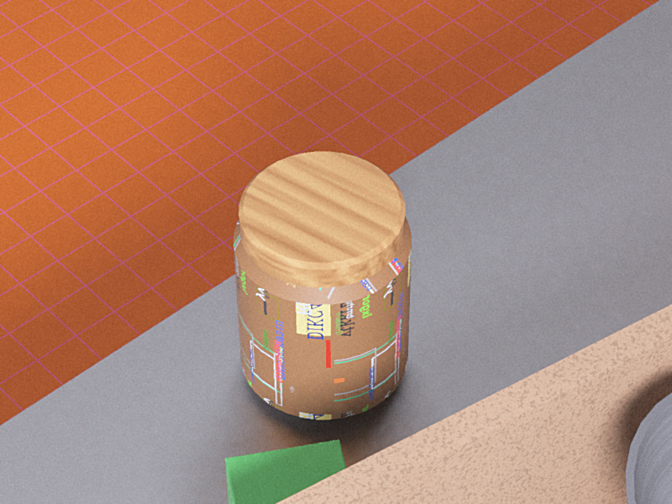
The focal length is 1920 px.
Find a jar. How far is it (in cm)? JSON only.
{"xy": [322, 285], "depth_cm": 79.1}
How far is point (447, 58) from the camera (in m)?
2.00
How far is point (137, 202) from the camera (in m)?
1.85
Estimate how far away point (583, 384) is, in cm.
71.6
